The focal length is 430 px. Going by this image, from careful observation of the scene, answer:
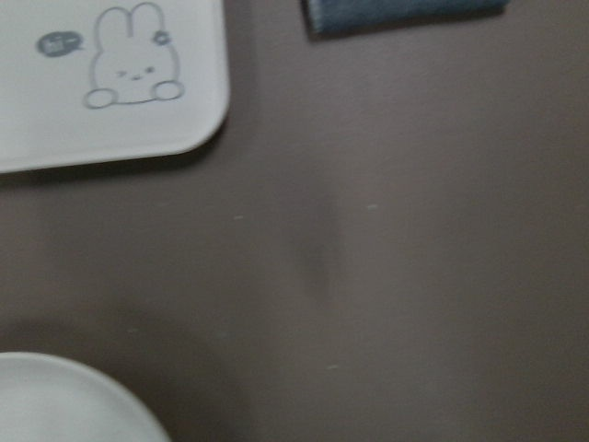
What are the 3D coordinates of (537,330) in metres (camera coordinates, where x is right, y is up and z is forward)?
(0.140, -0.064, 0.247)

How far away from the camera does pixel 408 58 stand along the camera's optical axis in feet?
0.850

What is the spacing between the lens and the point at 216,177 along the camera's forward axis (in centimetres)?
25.7

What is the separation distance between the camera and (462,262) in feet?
0.823

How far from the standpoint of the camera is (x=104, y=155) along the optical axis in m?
0.251

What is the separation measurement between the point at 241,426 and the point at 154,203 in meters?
0.141

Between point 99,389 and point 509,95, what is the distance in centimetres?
28.8

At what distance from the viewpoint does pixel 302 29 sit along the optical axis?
10.32 inches

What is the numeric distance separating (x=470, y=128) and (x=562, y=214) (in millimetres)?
74

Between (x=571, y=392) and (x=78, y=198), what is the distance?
313mm

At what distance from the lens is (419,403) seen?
0.246 m

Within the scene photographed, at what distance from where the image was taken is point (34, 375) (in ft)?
0.763

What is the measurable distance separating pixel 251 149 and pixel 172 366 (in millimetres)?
137

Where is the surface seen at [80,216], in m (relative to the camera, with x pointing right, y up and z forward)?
(-0.130, 0.002, 0.258)

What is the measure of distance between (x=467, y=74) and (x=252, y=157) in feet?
0.458

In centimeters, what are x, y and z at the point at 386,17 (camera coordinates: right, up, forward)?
(5.6, 12.4, 26.0)

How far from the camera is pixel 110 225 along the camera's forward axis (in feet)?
0.842

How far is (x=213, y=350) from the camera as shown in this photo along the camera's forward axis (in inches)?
9.85
